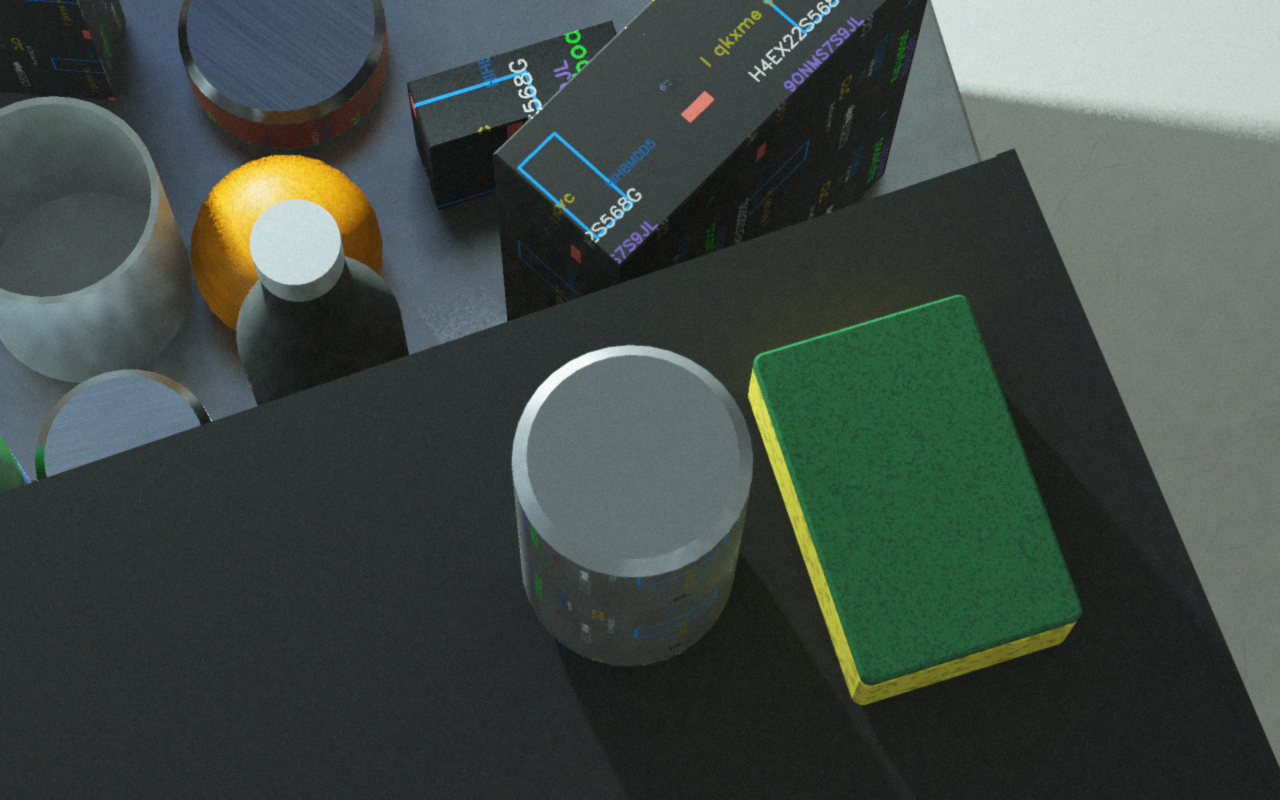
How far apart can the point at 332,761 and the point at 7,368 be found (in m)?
0.37

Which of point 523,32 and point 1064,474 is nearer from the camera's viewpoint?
point 1064,474

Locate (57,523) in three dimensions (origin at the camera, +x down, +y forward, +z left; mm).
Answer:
(38, 939, 181)

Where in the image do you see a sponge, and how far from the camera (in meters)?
(912, 499), 0.908 meters

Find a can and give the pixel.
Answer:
(630, 502)

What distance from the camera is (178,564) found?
3.071 ft

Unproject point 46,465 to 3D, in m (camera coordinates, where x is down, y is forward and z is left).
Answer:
(0.024, 1.086, 0.214)

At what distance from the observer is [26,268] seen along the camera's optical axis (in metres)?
1.23

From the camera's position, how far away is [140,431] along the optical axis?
1.09 metres

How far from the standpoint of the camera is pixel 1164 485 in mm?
2078

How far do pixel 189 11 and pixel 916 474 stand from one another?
0.46m

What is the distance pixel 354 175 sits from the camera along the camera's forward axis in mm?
1252

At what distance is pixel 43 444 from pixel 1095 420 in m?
0.38

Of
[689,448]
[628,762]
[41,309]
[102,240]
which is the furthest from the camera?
[102,240]

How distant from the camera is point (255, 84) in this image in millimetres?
1225

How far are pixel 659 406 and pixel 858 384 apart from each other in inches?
4.40

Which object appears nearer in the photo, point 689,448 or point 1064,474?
point 689,448

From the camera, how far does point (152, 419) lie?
1.09 meters

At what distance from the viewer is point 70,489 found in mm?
943
